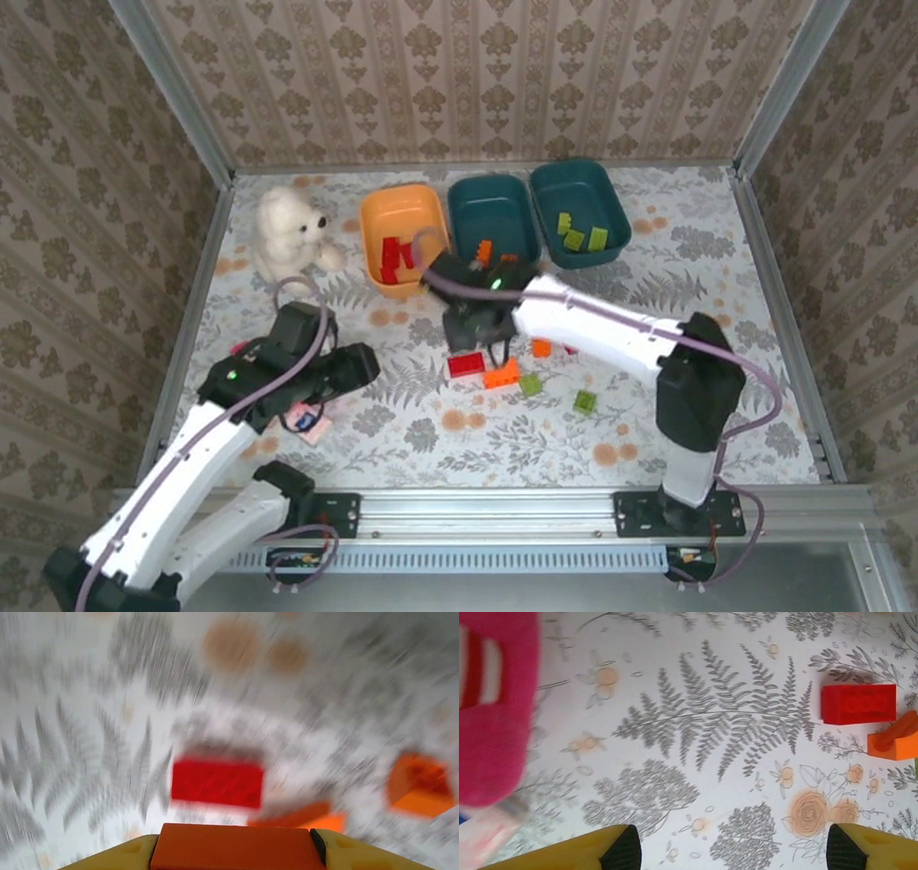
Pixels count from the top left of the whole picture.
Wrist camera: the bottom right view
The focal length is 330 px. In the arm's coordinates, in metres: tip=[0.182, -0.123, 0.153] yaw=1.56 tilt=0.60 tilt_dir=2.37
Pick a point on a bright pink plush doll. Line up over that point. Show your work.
Bright pink plush doll: pixel (489, 675)
Spot straight below the gripper: (642, 764)
Offset right in the image ≈ -0.075 m
Offset up in the image ≈ 0.053 m
Image right, in the arm's axes = (cos(yaw), sin(yaw)) = (cos(1.56), sin(1.56)) = (0.011, 1.000)
Image up, in the arm's axes = (-sin(yaw), cos(yaw)) = (-1.000, 0.011)
Move = offset right × image right + offset up × image up = -0.075 × (0.011, 1.000) + 0.053 × (-1.000, 0.011) = (-0.054, -0.074) m
Target = tip + move = (0.182, -0.123) + (-0.054, -0.074) = (0.128, -0.197) m
Length of the move = √((-0.054)² + (-0.074)²) = 0.092 m
Lined up before moving (within 0.02 m)? 0.092 ≥ 0.02, so no
